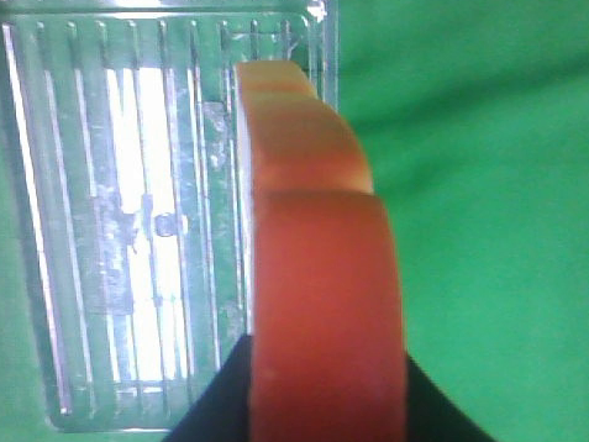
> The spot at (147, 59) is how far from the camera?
About 23.1 centimeters.
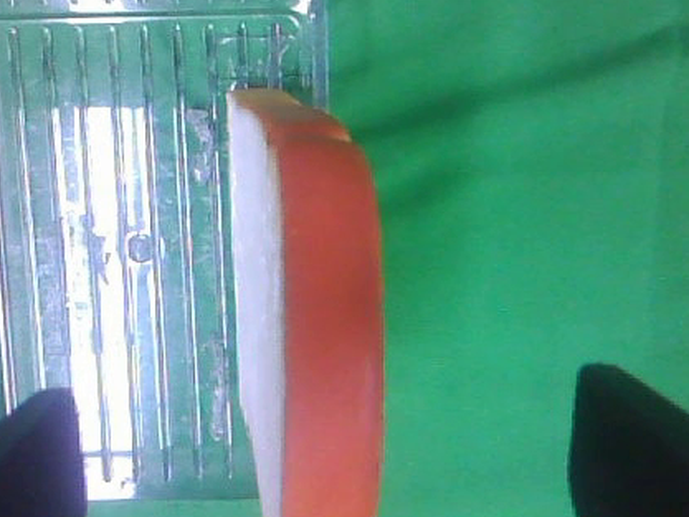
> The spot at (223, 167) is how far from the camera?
About 28.3 centimeters.
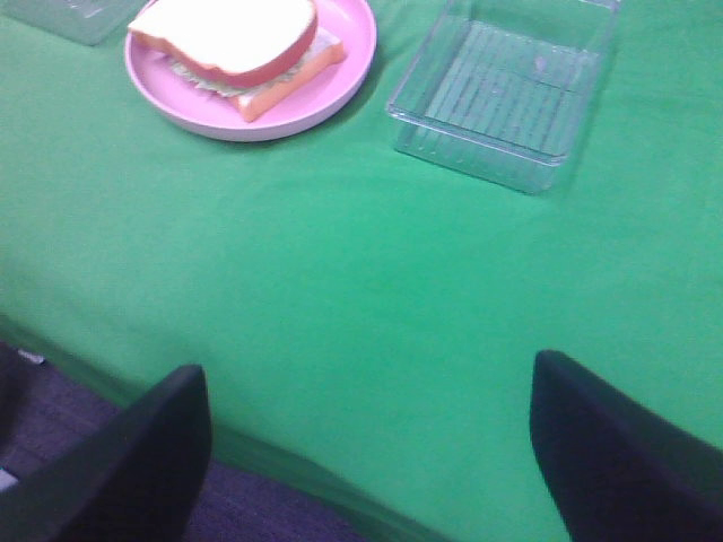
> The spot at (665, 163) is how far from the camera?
About 43.6 centimeters.
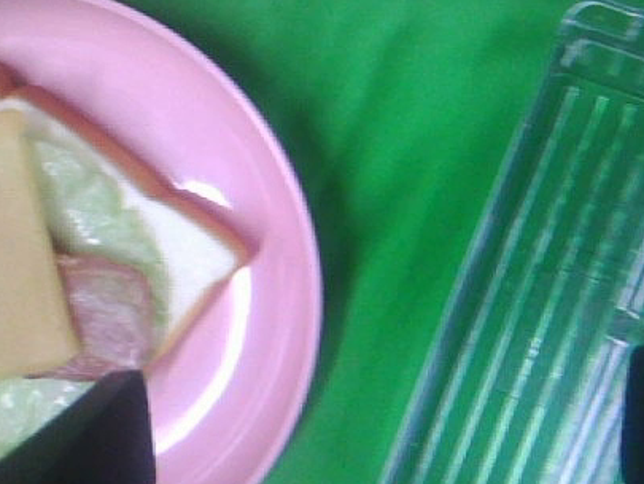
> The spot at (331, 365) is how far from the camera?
About 29.8 centimeters.
